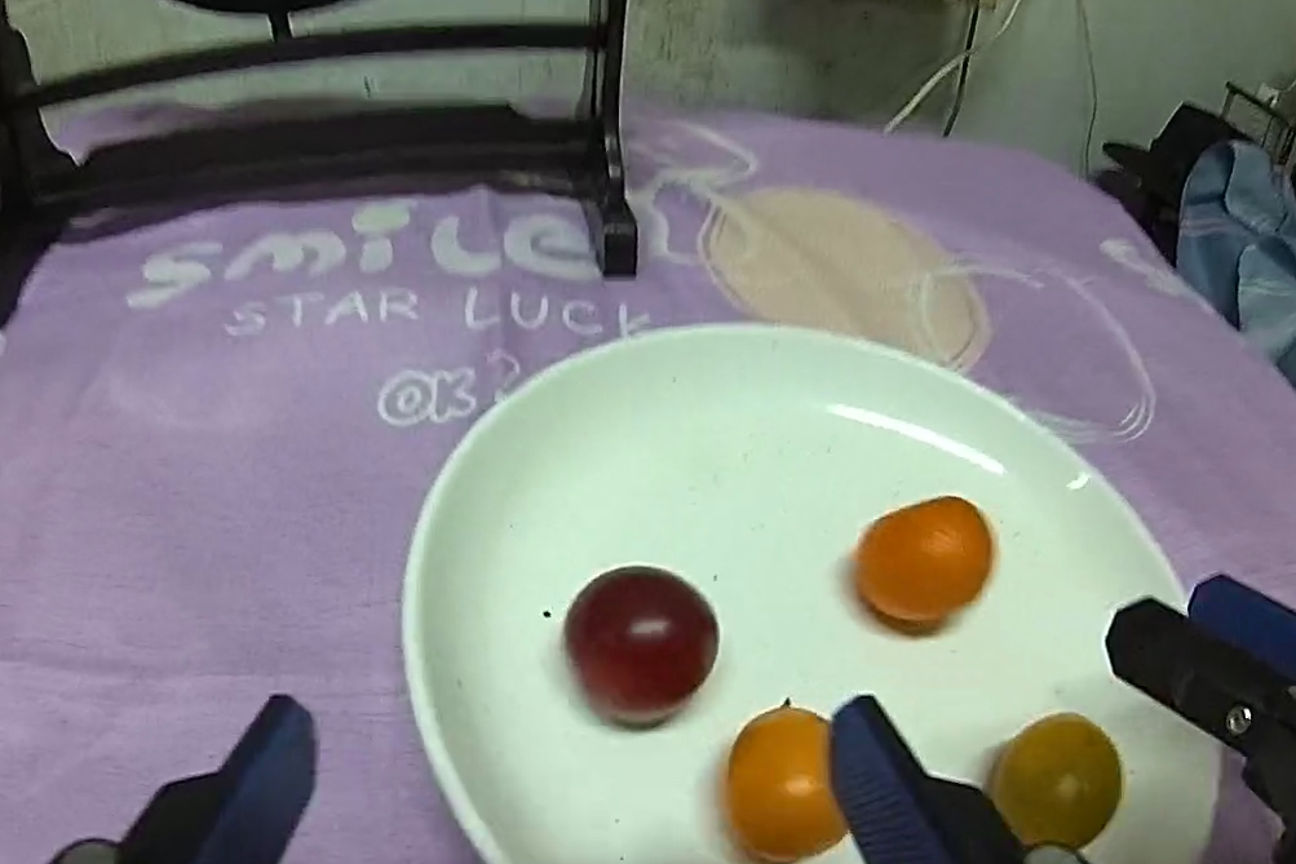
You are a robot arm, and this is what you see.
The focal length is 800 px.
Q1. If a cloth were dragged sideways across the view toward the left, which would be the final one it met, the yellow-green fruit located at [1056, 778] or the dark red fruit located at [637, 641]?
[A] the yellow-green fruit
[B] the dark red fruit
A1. B

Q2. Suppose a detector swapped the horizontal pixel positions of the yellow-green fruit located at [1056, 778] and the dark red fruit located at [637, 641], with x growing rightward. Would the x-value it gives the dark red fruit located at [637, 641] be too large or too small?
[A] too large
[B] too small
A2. A

